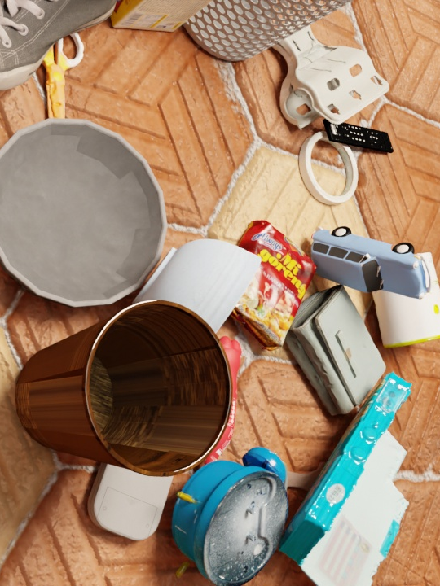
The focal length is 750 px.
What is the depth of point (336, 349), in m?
0.850
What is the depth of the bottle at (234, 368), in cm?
76.6
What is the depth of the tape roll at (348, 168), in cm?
94.1
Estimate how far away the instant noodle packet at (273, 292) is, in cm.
83.5
